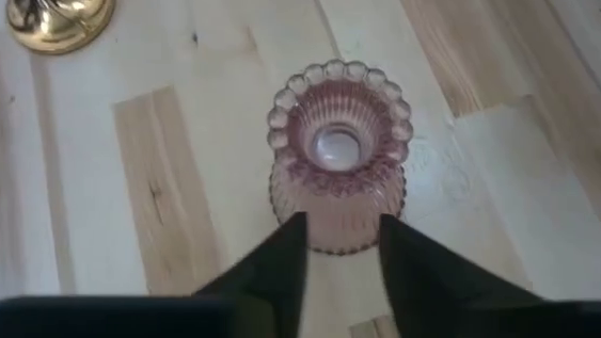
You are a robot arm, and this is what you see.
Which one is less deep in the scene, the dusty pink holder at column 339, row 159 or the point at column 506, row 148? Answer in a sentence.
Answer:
Between the dusty pink holder at column 339, row 159 and the point at column 506, row 148, the one more in the foreground is the dusty pink holder at column 339, row 159.
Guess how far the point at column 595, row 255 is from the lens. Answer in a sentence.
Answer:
In camera coordinates, the point at column 595, row 255 has a depth of 15.8 centimetres.
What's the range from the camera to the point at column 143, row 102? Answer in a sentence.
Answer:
The picture puts the point at column 143, row 102 at a depth of 20.1 centimetres.
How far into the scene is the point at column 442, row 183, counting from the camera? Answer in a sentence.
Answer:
Measured from the camera, the point at column 442, row 183 is 17.3 centimetres away.
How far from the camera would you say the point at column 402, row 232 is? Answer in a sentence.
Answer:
From the viewpoint of this photo, the point at column 402, row 232 is 8.6 centimetres away.
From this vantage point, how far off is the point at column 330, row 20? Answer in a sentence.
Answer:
The distance between the lens and the point at column 330, row 20 is 20.2 centimetres.
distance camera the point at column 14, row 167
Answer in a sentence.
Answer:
The point at column 14, row 167 lies at roughly 19.9 centimetres from the camera.
